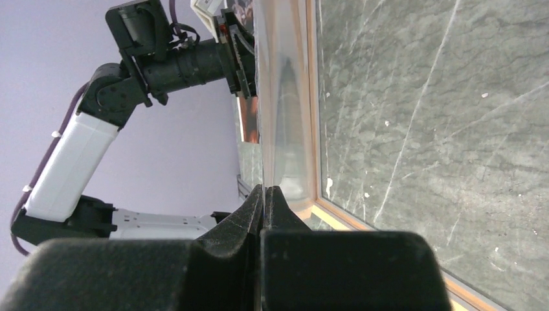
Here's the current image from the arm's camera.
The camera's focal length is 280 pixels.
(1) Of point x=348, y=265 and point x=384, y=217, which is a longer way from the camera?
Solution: point x=384, y=217
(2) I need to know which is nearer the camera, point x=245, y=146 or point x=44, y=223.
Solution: point x=44, y=223
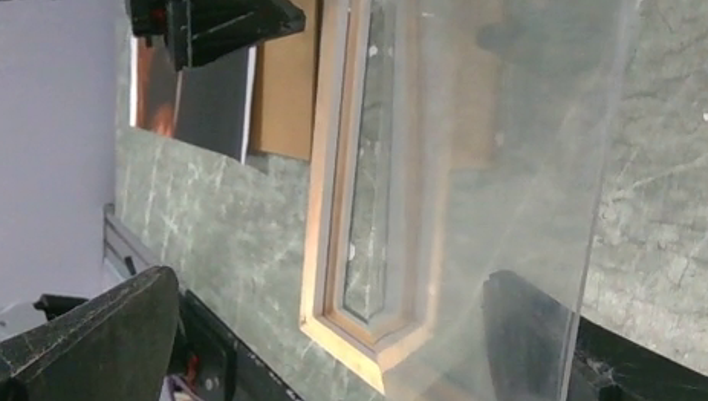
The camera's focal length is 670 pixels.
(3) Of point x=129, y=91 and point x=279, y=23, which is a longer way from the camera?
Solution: point x=129, y=91
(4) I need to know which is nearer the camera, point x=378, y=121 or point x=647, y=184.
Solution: point x=647, y=184
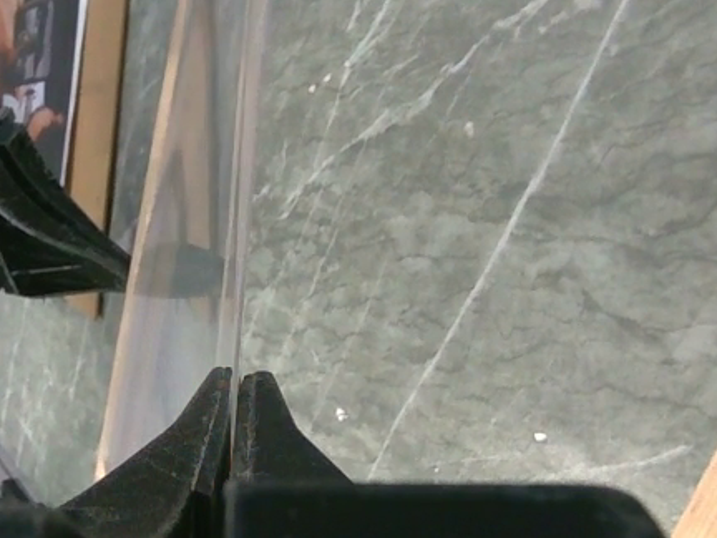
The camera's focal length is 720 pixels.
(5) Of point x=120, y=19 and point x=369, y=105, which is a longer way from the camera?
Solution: point x=120, y=19
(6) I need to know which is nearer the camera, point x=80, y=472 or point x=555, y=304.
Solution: point x=555, y=304
